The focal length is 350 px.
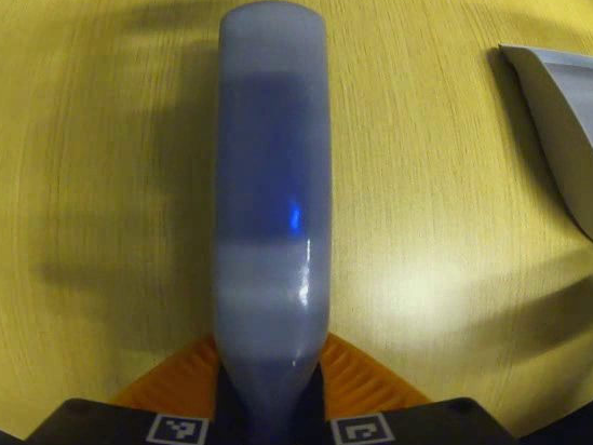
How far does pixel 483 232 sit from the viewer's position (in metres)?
0.156

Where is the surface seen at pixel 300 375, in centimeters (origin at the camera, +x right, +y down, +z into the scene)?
(0.2, 5.3, 9.7)

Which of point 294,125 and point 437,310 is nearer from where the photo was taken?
point 294,125

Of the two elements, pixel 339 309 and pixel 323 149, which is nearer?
pixel 323 149

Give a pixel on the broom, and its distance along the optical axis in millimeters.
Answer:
(271, 188), 95 millimeters

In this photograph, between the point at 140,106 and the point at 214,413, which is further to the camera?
the point at 140,106

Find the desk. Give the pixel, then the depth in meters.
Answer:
(65, 136), 0.139 meters

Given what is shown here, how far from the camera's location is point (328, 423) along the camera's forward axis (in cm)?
7.1

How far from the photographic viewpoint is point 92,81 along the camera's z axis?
0.457 ft

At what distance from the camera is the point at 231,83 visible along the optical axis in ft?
0.309

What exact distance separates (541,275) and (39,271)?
268 mm

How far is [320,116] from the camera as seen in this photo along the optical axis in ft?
0.331

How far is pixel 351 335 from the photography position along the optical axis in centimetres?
15.2

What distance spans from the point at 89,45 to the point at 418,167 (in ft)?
0.612

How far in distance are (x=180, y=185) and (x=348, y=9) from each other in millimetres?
135

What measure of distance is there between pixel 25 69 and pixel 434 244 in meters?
0.247

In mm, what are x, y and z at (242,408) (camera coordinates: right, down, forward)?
(-15, 67, 94)

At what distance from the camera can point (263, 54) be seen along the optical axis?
0.094 meters

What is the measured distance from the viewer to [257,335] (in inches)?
3.67
